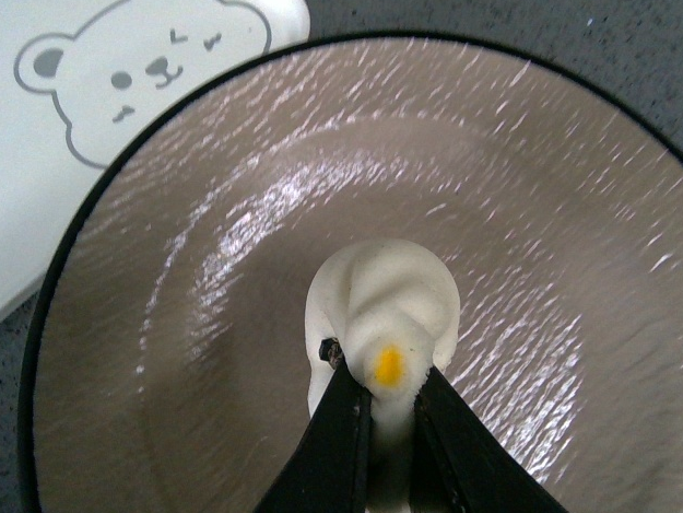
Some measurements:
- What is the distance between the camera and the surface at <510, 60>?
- From the lens, the surface at <510, 60> is about 145 millimeters away.
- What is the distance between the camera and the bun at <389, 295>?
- From the lens, the bun at <389, 295> is about 80 millimeters away.
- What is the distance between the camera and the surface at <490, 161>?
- From the lens, the surface at <490, 161> is about 156 millimeters away.
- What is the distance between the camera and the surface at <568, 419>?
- From the lens, the surface at <568, 419> is about 134 millimeters away.
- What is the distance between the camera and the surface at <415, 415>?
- From the lens, the surface at <415, 415> is about 77 millimeters away.
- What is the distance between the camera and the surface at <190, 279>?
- From the lens, the surface at <190, 279> is about 141 millimeters away.
